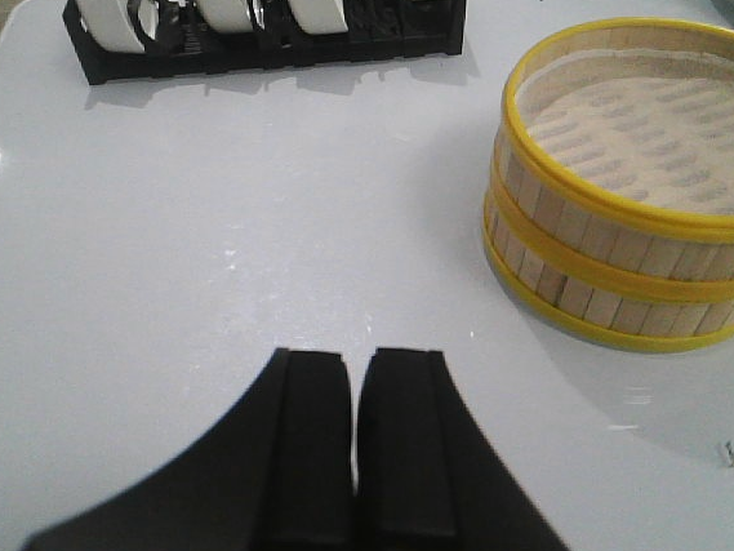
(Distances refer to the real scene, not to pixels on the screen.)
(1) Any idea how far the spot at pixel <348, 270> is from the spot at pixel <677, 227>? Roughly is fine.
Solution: I'd say 24 cm.
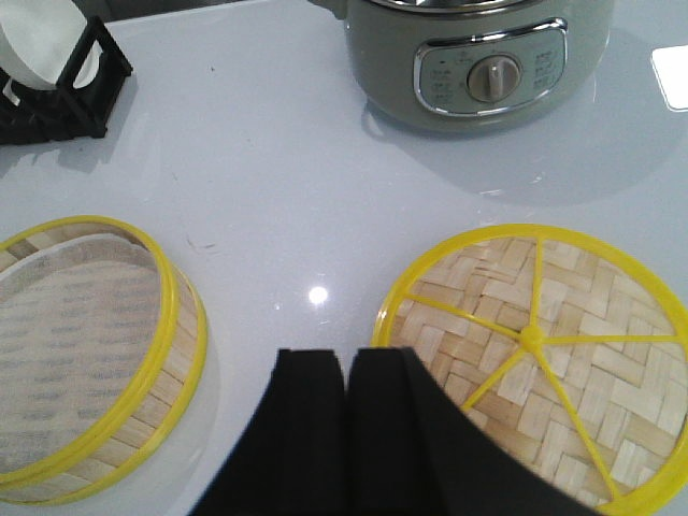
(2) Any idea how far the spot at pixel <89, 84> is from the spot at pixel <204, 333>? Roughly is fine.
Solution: I'd say 35 cm.
